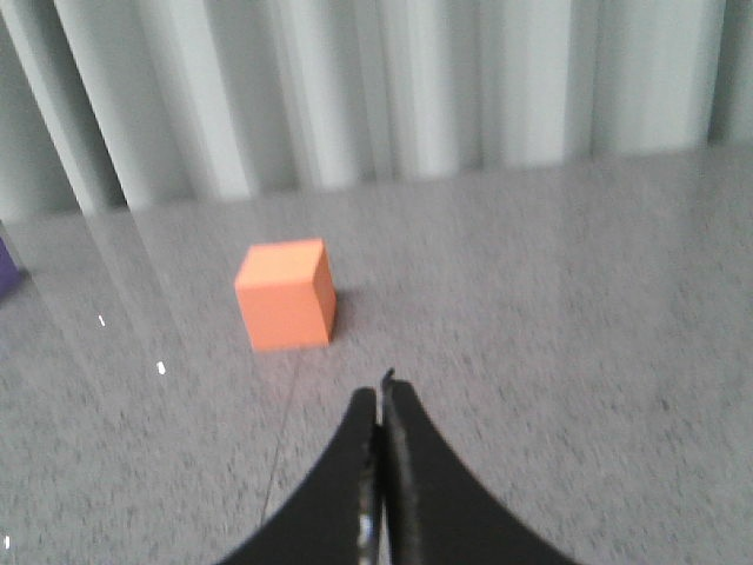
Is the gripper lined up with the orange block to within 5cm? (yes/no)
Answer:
No.
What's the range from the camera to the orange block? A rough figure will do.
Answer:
42cm.
